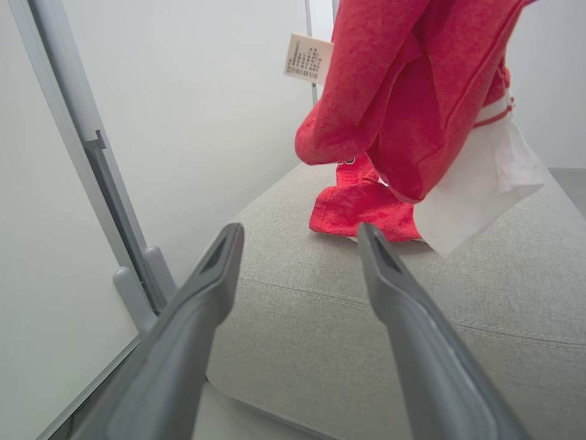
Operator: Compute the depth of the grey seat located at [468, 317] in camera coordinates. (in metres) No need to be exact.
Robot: 0.27 metres
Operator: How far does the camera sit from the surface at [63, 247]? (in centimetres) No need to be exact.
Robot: 52 centimetres
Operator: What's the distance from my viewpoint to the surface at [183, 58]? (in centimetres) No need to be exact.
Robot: 69 centimetres
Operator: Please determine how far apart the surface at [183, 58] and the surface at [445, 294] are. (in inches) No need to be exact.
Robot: 29 inches
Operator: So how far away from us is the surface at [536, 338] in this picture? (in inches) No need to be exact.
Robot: 10 inches
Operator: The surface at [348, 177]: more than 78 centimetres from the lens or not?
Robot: nope
